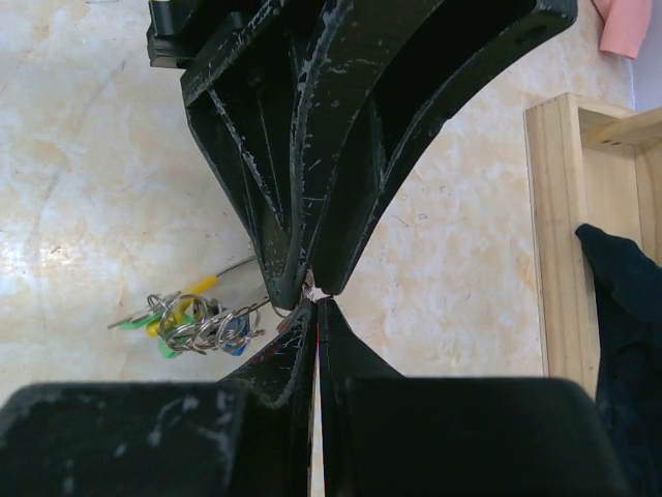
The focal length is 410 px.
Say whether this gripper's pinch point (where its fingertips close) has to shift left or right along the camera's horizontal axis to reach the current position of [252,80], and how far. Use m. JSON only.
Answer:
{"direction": "left", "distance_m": 0.019}

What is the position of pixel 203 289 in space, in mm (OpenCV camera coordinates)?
(-85, 25, 270)

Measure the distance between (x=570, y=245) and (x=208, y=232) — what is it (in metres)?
0.346

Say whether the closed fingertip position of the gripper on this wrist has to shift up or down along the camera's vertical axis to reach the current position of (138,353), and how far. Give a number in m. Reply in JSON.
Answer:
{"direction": "down", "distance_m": 0.043}

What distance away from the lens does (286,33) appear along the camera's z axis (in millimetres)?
93

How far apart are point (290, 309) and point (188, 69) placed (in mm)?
88

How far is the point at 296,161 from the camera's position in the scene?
0.105 meters

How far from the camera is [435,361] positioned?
0.361 meters

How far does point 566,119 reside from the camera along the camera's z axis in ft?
1.327

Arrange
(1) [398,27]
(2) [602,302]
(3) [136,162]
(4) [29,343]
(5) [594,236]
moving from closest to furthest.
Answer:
1. (1) [398,27]
2. (4) [29,343]
3. (3) [136,162]
4. (5) [594,236]
5. (2) [602,302]

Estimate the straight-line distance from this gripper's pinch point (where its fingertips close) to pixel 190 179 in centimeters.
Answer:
16.9

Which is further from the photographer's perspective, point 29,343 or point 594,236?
point 594,236

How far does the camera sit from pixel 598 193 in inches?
19.66

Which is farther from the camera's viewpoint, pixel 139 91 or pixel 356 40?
pixel 139 91

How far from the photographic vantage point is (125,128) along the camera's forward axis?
0.257 meters

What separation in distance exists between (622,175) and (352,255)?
54.6 centimetres

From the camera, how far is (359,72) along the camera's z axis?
0.086 metres

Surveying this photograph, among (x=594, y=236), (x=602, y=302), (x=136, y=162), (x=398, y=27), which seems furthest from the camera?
(x=602, y=302)

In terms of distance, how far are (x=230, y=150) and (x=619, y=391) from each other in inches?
17.52

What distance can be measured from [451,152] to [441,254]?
101 mm

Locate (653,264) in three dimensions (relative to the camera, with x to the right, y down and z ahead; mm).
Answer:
(271, 11, 336)

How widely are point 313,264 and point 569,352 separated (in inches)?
14.24

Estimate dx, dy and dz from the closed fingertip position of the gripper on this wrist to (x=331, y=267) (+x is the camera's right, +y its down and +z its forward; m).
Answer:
(0.004, -0.014, 0.003)

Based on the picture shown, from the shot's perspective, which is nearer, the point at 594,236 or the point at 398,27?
the point at 398,27

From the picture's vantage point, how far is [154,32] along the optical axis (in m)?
0.121

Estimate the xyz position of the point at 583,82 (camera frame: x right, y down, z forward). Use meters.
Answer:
(0.324, -0.217, 0.513)

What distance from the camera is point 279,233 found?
13.6cm
